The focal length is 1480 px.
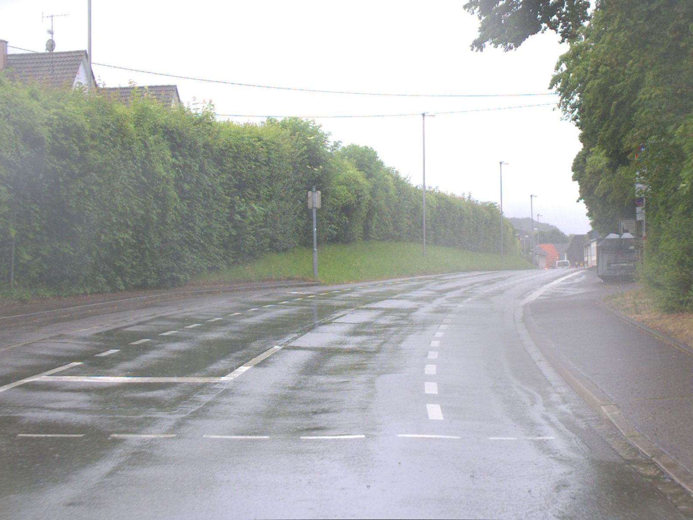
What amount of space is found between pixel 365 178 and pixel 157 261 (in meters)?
25.5

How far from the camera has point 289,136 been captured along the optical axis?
49.9 m

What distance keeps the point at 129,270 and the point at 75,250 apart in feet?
15.1

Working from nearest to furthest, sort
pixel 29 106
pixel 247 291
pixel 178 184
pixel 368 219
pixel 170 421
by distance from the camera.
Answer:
pixel 170 421 < pixel 29 106 < pixel 178 184 < pixel 247 291 < pixel 368 219

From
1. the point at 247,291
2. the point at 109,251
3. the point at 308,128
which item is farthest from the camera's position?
the point at 308,128

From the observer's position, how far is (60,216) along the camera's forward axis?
31.3 metres

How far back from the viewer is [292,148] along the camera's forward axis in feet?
162

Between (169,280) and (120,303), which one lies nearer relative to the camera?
(120,303)

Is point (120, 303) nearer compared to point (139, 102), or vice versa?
point (120, 303)

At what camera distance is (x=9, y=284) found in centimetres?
2973

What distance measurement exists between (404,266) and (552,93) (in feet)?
175

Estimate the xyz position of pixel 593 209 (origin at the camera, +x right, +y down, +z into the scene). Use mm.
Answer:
(1846, -375, 11059)

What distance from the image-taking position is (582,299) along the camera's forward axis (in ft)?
36.4

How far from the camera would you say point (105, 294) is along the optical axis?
115 feet

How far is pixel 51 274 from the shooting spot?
31487mm

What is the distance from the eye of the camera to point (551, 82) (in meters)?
11.1

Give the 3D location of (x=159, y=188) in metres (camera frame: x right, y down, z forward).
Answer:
(-4.82, -1.82, 38.26)

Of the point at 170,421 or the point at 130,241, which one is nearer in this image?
the point at 170,421

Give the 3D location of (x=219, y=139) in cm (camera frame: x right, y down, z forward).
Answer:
(-355, -336, 4165)

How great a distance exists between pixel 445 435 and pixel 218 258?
108ft

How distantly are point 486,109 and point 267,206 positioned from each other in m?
34.7

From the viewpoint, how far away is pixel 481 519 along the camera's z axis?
805cm

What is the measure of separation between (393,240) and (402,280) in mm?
14458
